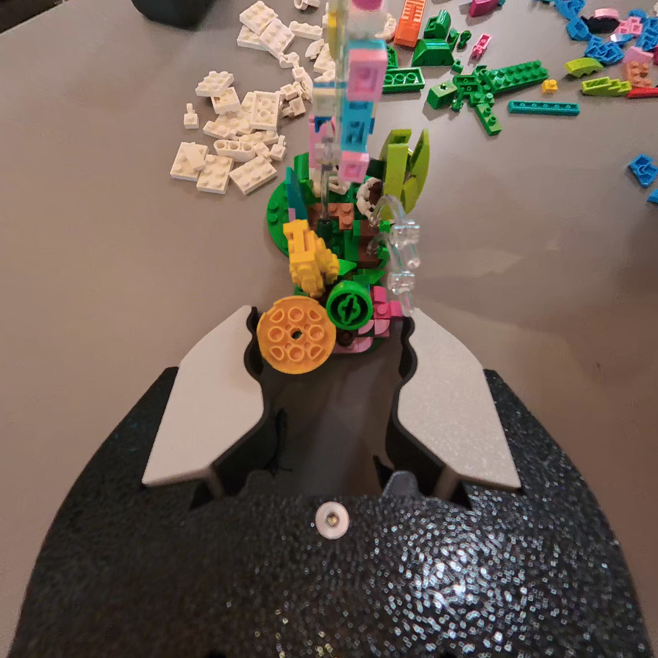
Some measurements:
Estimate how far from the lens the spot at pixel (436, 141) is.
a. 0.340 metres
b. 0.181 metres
b.
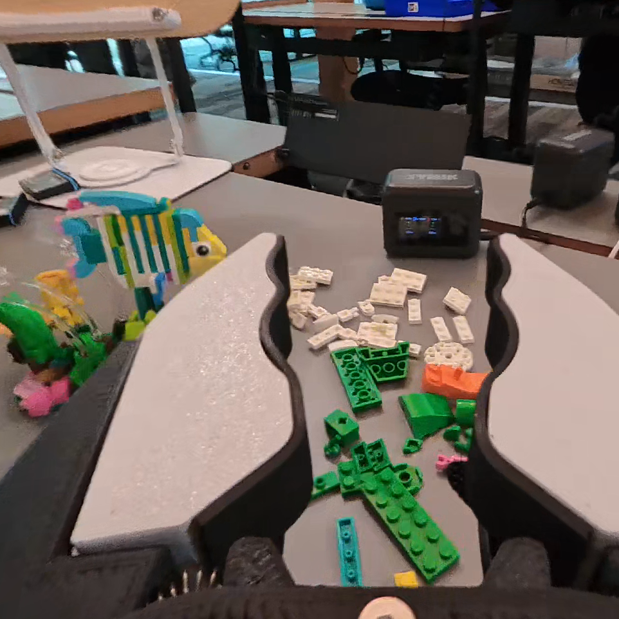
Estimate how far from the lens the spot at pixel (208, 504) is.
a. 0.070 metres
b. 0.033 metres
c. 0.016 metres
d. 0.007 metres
a.
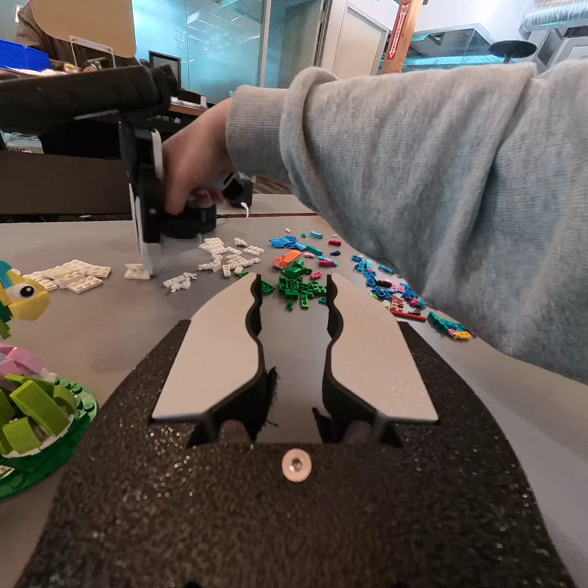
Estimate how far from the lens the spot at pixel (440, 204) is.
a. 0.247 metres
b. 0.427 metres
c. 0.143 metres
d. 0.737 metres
c.
